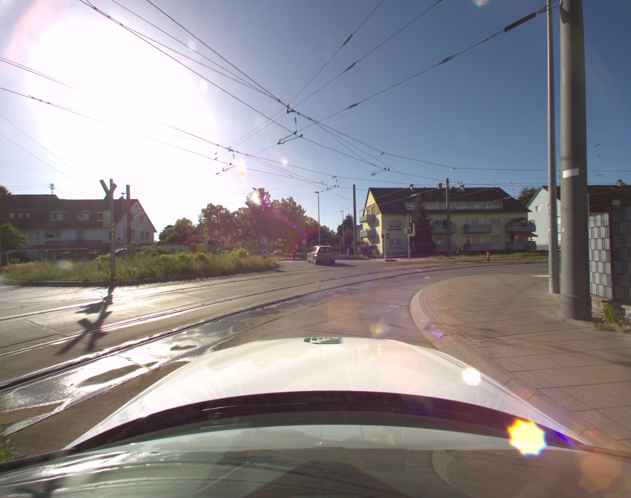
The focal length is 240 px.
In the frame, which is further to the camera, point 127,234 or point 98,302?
point 127,234

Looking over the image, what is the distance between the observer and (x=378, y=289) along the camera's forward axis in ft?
27.4

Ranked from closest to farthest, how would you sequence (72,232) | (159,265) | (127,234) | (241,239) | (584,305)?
1. (584,305)
2. (159,265)
3. (127,234)
4. (72,232)
5. (241,239)

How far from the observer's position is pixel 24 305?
6.72 m

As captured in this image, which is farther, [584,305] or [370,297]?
[370,297]

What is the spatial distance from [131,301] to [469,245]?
41.0 metres

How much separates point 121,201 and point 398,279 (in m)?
48.5

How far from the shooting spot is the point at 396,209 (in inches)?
1444

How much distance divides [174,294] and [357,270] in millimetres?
9490

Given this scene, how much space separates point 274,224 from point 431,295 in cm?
4537

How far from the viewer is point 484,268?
45.4ft

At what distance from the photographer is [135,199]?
40969mm

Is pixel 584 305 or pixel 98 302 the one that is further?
pixel 98 302

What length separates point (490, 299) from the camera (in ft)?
18.2

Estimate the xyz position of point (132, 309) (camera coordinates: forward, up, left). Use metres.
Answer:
(5.97, -1.56, 4.75)

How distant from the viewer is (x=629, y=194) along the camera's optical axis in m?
41.8

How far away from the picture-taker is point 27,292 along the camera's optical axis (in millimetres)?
8364

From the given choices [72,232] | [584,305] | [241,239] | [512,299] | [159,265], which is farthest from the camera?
[241,239]

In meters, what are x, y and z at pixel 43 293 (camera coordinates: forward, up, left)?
(8.29, -1.60, 9.69)

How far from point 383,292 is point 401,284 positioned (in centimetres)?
182

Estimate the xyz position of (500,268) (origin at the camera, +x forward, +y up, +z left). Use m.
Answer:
(13.92, -1.21, -10.62)

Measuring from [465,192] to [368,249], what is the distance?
20.2 m

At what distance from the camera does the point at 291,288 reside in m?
8.68
